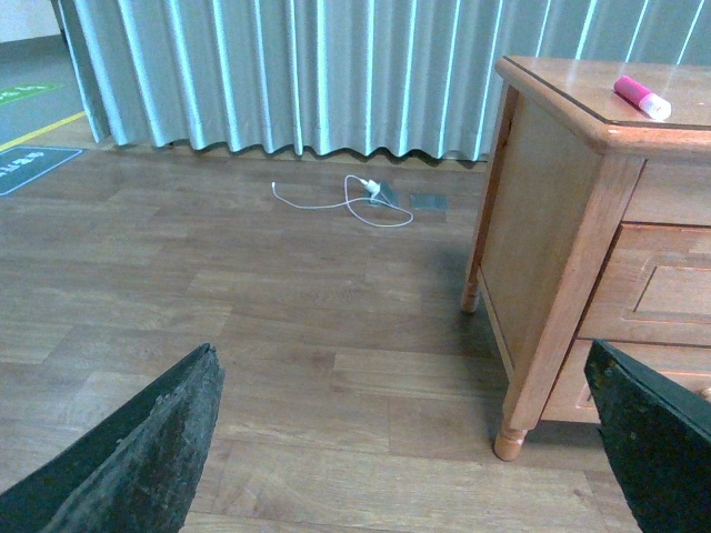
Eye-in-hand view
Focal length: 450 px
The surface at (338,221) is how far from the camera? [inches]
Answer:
Roughly 52.4 in from the viewpoint.
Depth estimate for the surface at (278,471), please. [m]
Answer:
The surface at (278,471) sits about 0.654 m away.
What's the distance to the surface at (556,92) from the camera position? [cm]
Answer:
I'd say 48.1 cm.
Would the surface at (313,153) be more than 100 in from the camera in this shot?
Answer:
No.
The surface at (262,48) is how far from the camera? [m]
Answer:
Its depth is about 1.504 m.
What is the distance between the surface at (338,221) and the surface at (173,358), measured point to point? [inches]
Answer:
Around 25.6 in, point to point.
